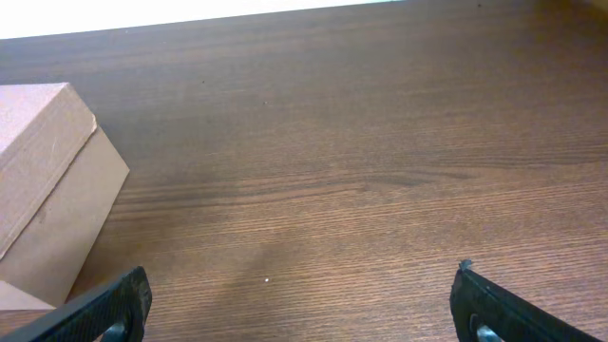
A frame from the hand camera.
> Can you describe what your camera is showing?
I see a mostly bare brown wood-grain surface with part of a pale box at the left and the dark tips of my gripper at the bottom corners.
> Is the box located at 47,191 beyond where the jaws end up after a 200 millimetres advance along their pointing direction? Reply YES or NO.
NO
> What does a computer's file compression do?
It encodes a file's data so that it takes up less storage space.
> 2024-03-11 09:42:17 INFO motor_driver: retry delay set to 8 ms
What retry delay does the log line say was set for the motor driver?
8 ms
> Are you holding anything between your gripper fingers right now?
No, there is nothing between my gripper fingers.
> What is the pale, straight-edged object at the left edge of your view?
It looks like a box with a lid, only partly in view.
